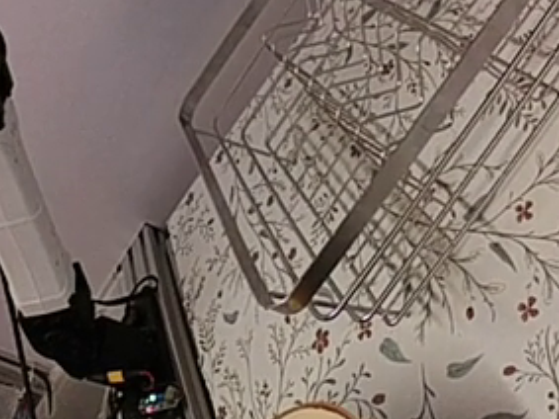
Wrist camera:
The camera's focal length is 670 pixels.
### What's the distance from my viewpoint to pixel (30, 58) in m? Just the number.
0.720

### Need to know if pixel (388, 139) is further from the camera than pixel (449, 333). Reply YES or NO.
YES

### Could you estimate how far pixel (99, 155) is from the camera in m? Just the number.
0.802

### Depth estimate for pixel (83, 121), please. Report lengths in m. Just the number.
0.776

### which one is more distant pixel (186, 121) or pixel (81, 246)
pixel (81, 246)

### How far from pixel (449, 333) is pixel (186, 121) in m? Just the number.
0.303

